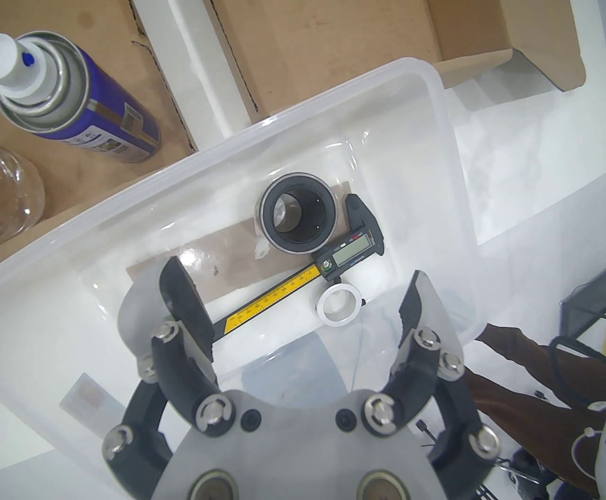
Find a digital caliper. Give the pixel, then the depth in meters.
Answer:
(331,264), 0.218 meters

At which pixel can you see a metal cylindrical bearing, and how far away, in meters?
[297, 218], 0.213 meters

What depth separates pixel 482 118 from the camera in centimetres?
23.8

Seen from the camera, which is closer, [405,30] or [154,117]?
[154,117]

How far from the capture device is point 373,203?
0.230 meters

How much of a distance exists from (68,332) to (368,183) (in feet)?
1.026

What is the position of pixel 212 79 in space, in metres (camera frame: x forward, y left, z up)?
(0.174, 0.069, 0.145)

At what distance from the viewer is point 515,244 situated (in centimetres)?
126.7

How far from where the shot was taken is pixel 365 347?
8.37 inches

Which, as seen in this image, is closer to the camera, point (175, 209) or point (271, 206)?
point (271, 206)

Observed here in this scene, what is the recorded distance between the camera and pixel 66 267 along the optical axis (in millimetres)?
179

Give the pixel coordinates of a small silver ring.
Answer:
(339, 308)

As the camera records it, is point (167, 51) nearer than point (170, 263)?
No

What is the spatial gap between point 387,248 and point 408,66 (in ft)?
0.534

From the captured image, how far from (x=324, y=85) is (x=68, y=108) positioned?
0.599 feet

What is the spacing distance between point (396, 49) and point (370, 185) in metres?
0.126

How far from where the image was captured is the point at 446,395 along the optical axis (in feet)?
0.247

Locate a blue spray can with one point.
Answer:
[70,104]

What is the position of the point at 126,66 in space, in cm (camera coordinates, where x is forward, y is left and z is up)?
(15.6, 12.9, 14.5)

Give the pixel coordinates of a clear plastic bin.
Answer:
[444,122]

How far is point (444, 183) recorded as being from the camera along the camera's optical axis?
145 mm

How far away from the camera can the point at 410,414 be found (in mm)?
64
